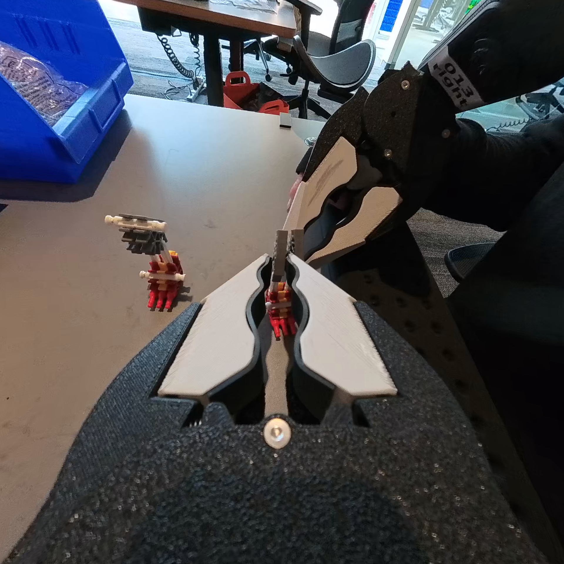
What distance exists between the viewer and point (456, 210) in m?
0.308

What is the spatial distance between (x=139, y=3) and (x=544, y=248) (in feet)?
5.131

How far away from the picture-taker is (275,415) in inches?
5.69

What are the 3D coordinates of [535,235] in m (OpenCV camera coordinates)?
(0.236, -0.043, 0.220)

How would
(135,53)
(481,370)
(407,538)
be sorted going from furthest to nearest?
(135,53) → (481,370) → (407,538)

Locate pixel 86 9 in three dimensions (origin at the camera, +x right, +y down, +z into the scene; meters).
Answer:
(-0.224, -0.312, 0.271)

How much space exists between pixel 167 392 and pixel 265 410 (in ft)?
0.363

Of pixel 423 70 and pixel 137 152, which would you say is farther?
pixel 137 152

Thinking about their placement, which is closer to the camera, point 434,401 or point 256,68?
point 434,401

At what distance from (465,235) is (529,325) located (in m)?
1.642

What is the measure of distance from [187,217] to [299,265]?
171mm

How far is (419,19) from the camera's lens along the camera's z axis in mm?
3016

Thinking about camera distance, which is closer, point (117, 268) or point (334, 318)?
point (334, 318)

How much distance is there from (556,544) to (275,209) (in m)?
0.305

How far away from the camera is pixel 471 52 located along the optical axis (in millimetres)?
114

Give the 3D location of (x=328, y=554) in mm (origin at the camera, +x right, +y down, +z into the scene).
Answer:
(7, 42, 37)

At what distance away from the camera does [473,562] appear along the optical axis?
0.119 feet

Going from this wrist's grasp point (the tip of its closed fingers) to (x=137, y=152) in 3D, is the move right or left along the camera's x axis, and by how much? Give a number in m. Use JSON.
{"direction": "left", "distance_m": 0.178}

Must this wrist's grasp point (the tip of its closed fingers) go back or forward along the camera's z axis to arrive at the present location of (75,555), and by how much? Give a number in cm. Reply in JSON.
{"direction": "back", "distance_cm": 11.5}

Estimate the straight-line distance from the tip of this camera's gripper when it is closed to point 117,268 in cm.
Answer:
14.6

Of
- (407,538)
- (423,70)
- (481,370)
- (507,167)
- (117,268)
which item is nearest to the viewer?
(407,538)

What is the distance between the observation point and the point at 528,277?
213 mm

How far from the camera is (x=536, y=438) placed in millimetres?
173

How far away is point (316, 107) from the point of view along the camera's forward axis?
74.95 inches

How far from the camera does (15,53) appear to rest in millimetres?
257

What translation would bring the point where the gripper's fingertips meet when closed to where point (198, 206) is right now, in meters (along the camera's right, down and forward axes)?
(-0.090, -0.065, 0.101)

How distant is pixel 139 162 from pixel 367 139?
0.847ft
